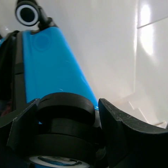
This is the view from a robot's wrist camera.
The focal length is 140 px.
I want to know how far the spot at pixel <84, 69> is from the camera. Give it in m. 0.749
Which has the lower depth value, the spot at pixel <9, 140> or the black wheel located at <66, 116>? spot at pixel <9, 140>
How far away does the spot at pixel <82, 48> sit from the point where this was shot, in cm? 65.6
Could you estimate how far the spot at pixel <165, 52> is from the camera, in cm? 83.4
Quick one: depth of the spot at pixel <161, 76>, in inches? 39.0
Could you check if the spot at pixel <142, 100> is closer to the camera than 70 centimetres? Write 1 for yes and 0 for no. 0
